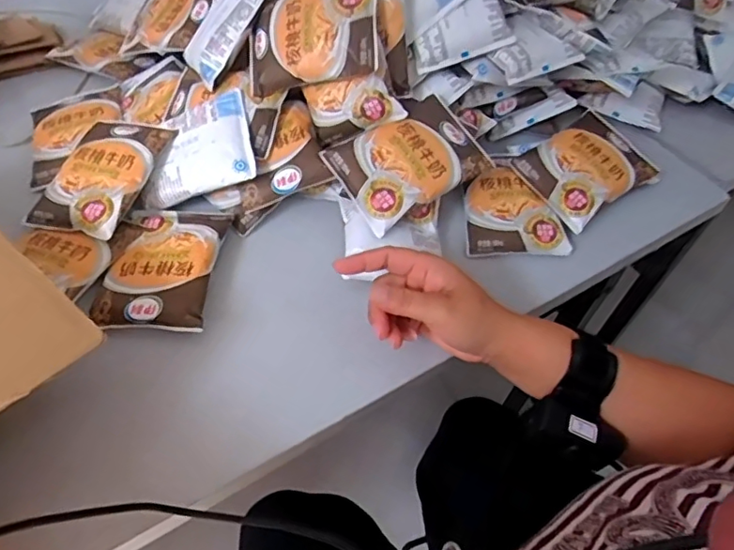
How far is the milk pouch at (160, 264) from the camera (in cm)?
49.9
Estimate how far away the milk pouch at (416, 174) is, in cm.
53.2
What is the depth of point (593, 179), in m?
0.57
